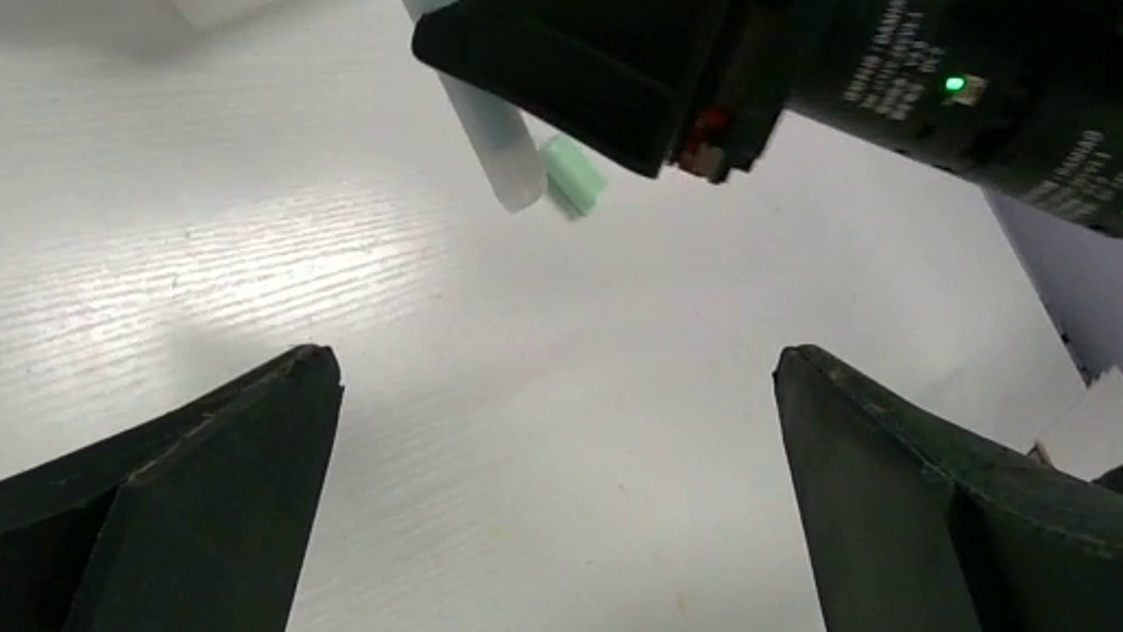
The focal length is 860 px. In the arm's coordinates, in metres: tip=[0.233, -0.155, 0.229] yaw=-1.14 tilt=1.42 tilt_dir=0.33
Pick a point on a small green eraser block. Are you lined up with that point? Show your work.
Small green eraser block: at (574, 177)
Going straight down, the gripper lands at: (244, 554)
Gap right in the image: about 0.131 m
Gap up in the image: about 0.206 m
Image right, in the arm's axes = (cos(yaw), sin(yaw)) = (cos(-1.14), sin(-1.14)) = (0.418, -0.909)
Image up, in the arm's axes = (-sin(yaw), cos(yaw)) = (0.909, 0.418)
Move = gap right * image right + gap up * image up = 0.131 * (0.418, -0.909) + 0.206 * (0.909, 0.418) = (0.242, -0.033) m
Target = tip + move = (0.233, -0.155) + (0.242, -0.033) = (0.475, -0.188) m
Length of the move = sqrt(0.242^2 + (-0.033)^2) = 0.244 m
Lined up (within 0.02 m)? 0.244 >= 0.02, so no
